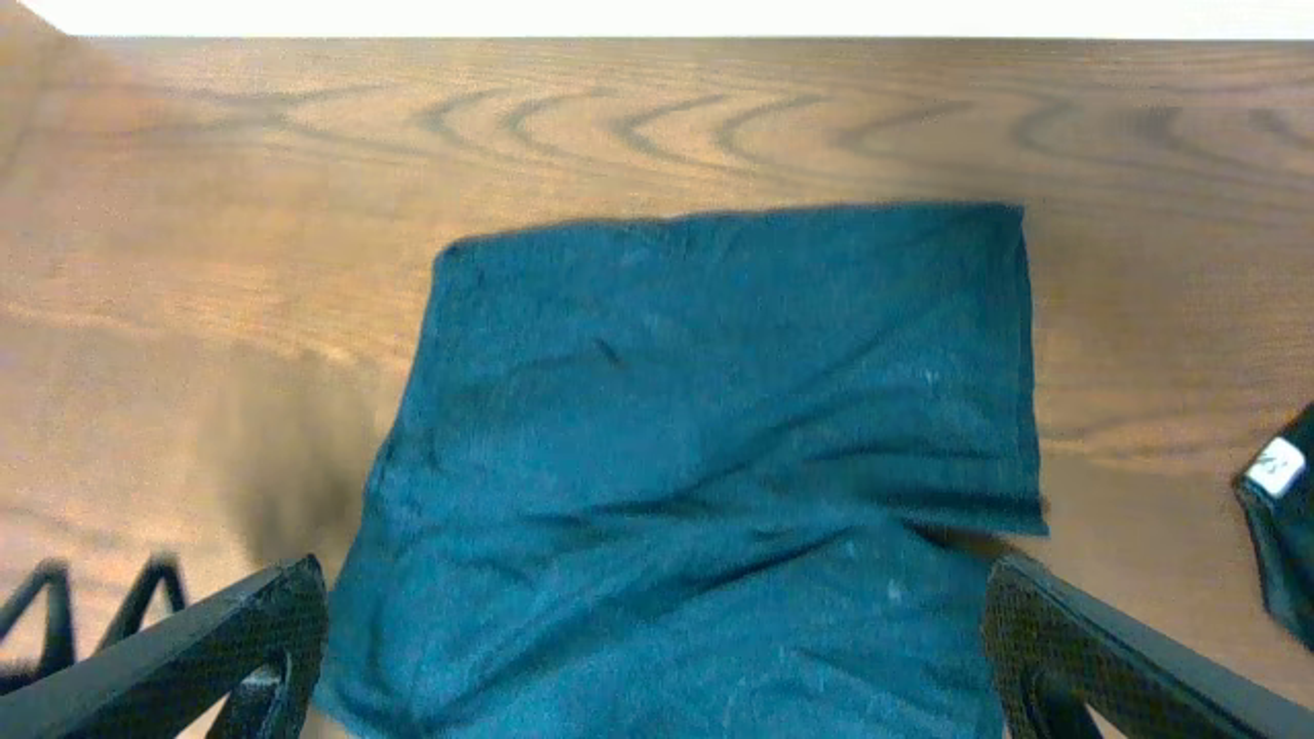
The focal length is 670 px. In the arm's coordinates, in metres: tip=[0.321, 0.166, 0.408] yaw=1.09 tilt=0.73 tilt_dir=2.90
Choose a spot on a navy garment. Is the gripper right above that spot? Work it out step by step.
Navy garment: at (719, 391)
Going straight down, the gripper lands at: (770, 567)
Offset right in the picture: about -0.035 m
Offset up in the picture: about 0.132 m
Picture right, in the arm's axes = (cos(yaw), sin(yaw)) = (cos(1.09), sin(1.09)) = (0.462, 0.887)
Picture up, in the arm's axes = (-sin(yaw), cos(yaw)) = (-0.887, 0.462)
Move = offset right * picture right + offset up * picture up = -0.035 * (0.462, 0.887) + 0.132 * (-0.887, 0.462) = (-0.133, 0.030) m
New position = tip + move = (0.321, 0.166) + (-0.133, 0.030) = (0.188, 0.196) m
Length of the move = sqrt((-0.133)^2 + 0.030^2) = 0.136 m
Lined up (within 0.02 m)? 0.136 >= 0.02, so no
